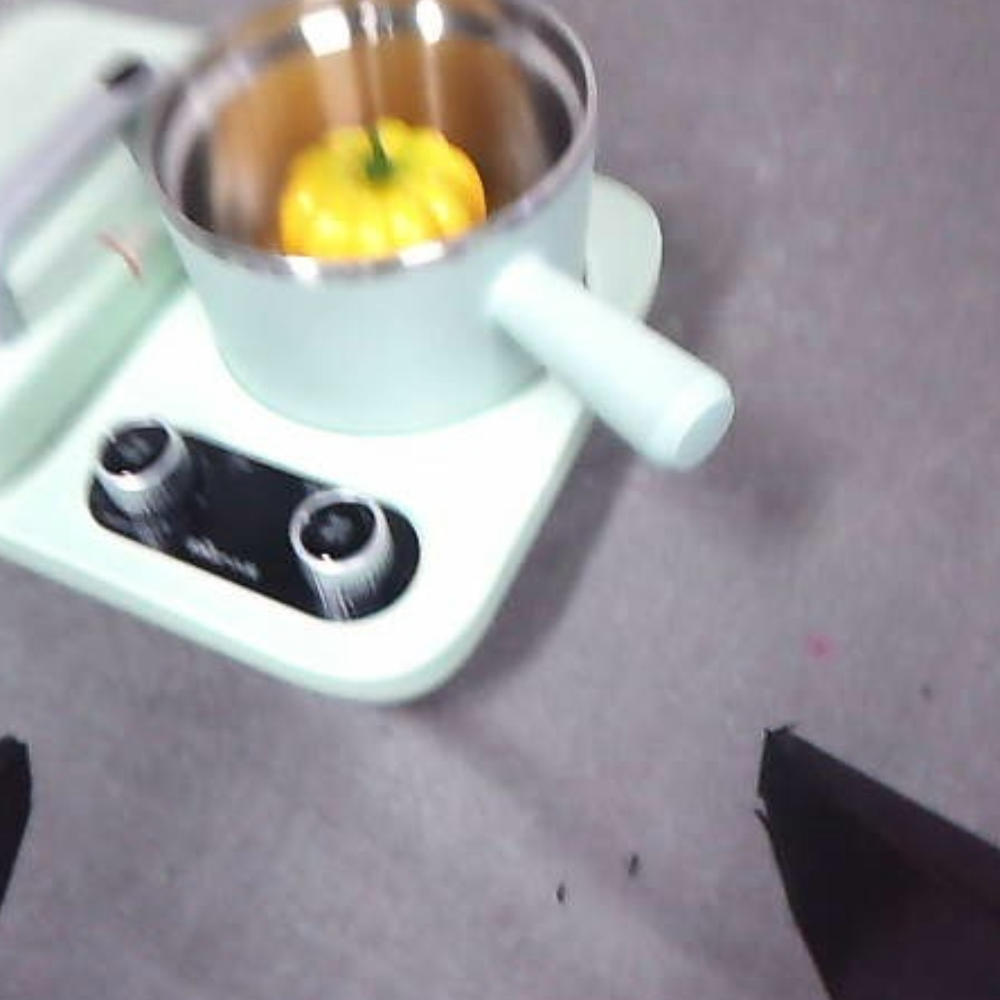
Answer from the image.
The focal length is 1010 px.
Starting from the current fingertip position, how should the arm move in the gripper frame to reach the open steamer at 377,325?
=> Shift 6 mm left, 12 mm up and 230 mm forward.
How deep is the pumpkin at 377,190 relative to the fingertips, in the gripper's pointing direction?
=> Roughly 284 mm.
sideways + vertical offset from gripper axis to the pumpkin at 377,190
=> The sideways and vertical offset from the gripper's axis to the pumpkin at 377,190 is 6 mm left and 51 mm up.
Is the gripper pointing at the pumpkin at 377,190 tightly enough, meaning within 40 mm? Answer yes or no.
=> no
